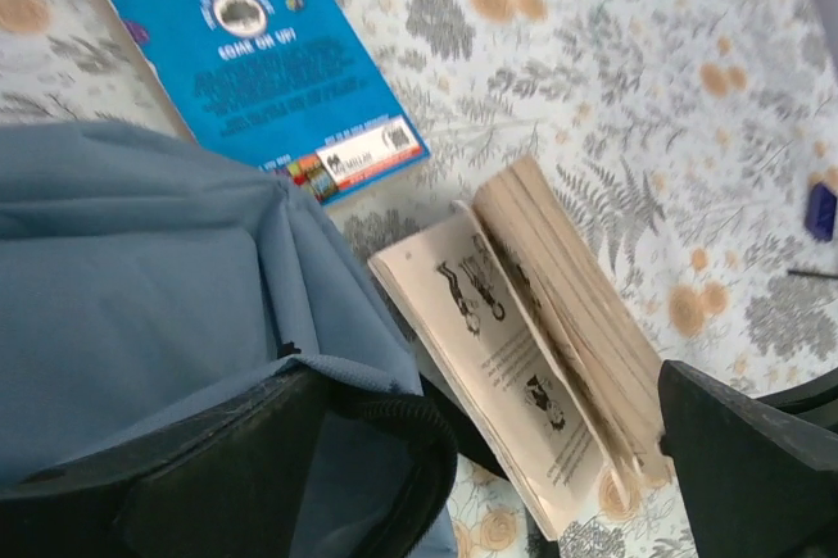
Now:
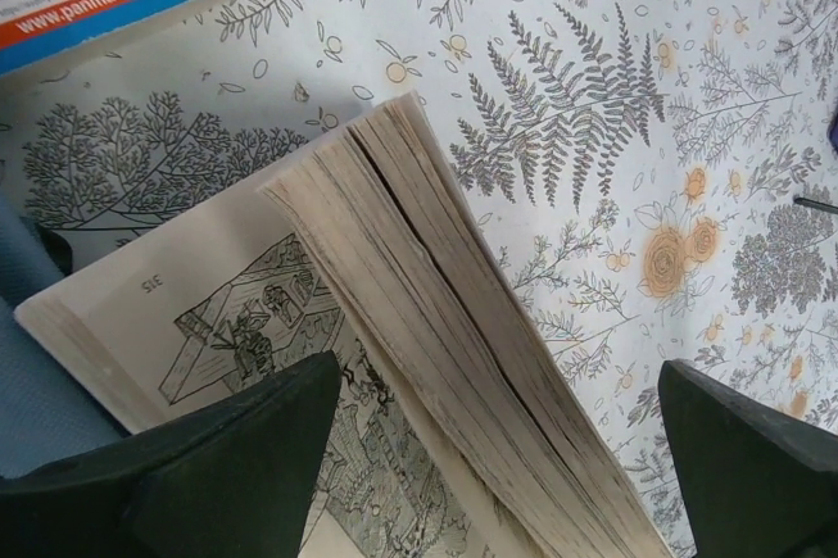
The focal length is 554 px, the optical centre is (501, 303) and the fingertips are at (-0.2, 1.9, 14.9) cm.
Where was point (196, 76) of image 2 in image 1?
[406, 202]
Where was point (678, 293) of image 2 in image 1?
[702, 334]
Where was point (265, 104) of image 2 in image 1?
[435, 212]
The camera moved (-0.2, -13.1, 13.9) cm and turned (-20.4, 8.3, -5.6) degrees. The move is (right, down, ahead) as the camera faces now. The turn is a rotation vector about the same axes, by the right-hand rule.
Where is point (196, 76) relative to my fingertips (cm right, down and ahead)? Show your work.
In image 1: (406, 202)
Lens distortion: small
With the camera's turn undone = (406, 202) rotated by (20.4, -8.3, 5.6) degrees = (322, -51)
Shift in y = -51 - 76 = -127 px
Pixels from centre = -51 - 303 = -354 px
Depth = (focal length × move down - pixels from centre × move ahead) / shift = (554 × (-13.1) - (-354) × 13.9) / (-127) = (-7257.4 - (-4920.6)) / (-127) = -2336.8 / (-127) = 18.4 cm
Right of the camera ≈ -10.3 cm
Down from the camera ≈ -7.7 cm
From the fingertips = (right, down, depth) - fingertips = (-10.3, -7.7, 18.4) - (-0.2, 1.9, 14.9) = (-10.1, -9.6, 3.5) cm
Between the fingers? no
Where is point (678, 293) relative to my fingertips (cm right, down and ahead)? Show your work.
In image 1: (702, 334)
Lens distortion: small
With the camera's turn undone = (702, 334) rotated by (20.4, -8.3, 5.6) degrees = (626, 150)
Shift in y = 150 - 293 = -143 px
Pixels from centre = 150 - 303 = -153 px
Depth = (focal length × move down - pixels from centre × move ahead) / shift = (554 × (-13.1) - (-153) × 13.9) / (-143) = (-7257.4 - (-2126.7)) / (-143) = -5130.7 / (-143) = 35.9 cm
Right of the camera = (x - centre x) × depth / focal length = (678 - 501) × 35.9 / 554 = 11.5 cm
Down from the camera = (y - centre y) × depth / focal length = (293 - 303) × 35.9 / 554 = -0.6 cm
From the fingertips = (right, down, depth) - fingertips = (11.5, -0.6, 35.9) - (-0.2, 1.9, 14.9) = (11.7, -2.5, 21.0) cm
Between the fingers? no
